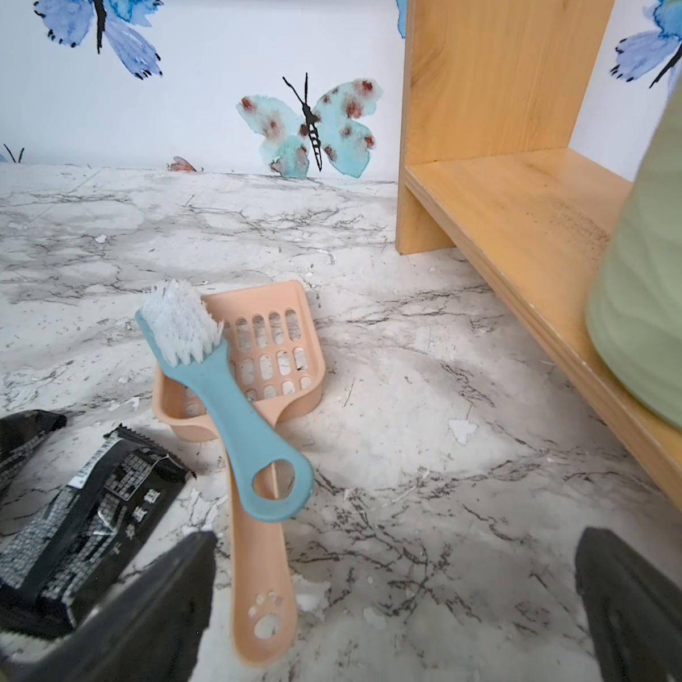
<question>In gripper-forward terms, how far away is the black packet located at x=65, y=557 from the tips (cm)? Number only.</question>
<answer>3.4</answer>
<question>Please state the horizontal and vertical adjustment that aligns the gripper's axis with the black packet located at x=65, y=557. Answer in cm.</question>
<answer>left: 12.8; down: 5.1</answer>
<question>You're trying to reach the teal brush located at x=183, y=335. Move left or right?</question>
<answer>left</answer>
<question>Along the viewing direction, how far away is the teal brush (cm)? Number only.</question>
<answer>20.3</answer>
